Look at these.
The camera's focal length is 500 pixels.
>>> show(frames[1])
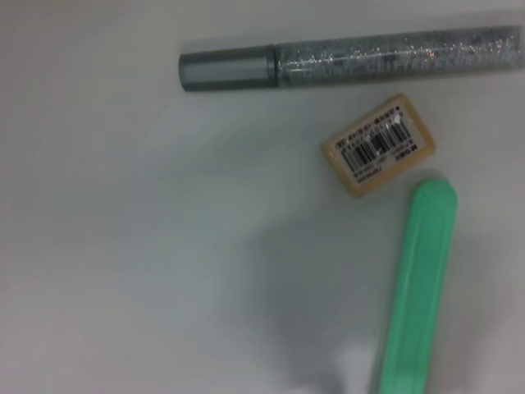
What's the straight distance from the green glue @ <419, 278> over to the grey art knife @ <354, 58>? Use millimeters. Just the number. 78
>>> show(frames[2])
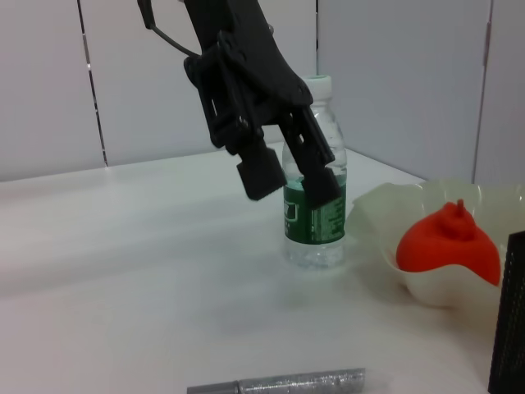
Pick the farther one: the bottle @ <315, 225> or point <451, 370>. bottle @ <315, 225>
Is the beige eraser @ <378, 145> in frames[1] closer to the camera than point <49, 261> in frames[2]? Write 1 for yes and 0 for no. 1
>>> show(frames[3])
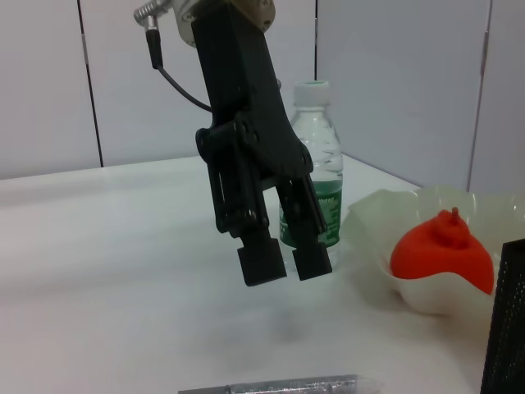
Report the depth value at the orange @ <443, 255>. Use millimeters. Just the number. 400
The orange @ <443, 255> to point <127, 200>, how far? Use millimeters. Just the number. 439
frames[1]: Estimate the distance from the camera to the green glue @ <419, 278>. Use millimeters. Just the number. 173
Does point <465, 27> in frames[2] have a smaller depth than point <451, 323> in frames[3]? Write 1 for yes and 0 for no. 0
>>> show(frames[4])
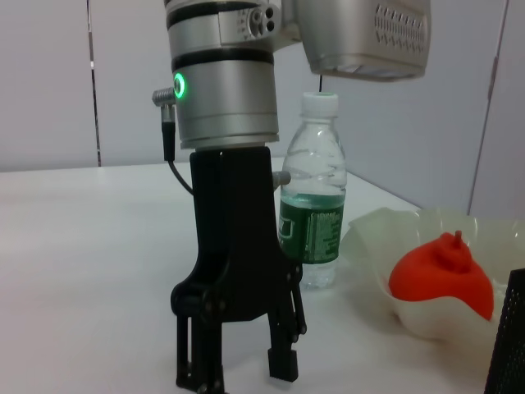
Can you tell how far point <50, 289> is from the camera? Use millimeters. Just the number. 447
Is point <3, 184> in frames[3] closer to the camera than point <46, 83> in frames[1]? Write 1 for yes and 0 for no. 0
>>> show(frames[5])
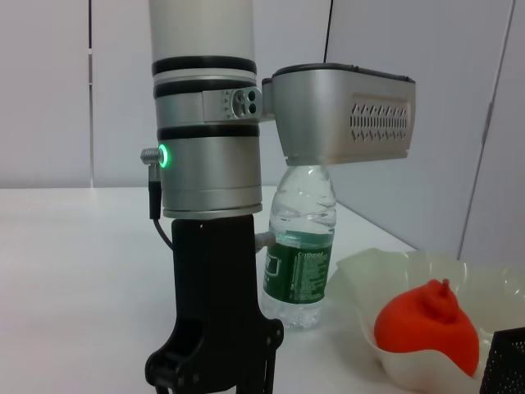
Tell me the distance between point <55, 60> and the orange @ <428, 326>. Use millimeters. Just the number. 663
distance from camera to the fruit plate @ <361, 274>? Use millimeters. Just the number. 485
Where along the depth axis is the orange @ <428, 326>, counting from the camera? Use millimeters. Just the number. 388
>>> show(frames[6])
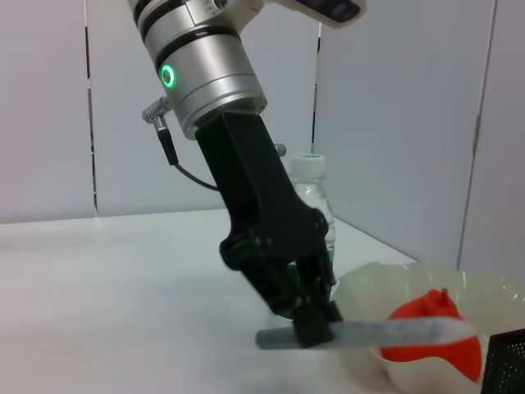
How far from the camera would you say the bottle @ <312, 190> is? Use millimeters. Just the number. 446
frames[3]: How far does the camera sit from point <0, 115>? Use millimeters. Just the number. 775
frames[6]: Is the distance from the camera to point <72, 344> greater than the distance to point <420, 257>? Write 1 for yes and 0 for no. 0
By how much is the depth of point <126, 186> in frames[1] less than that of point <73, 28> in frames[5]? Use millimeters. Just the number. 581
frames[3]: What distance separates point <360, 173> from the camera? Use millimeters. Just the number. 779
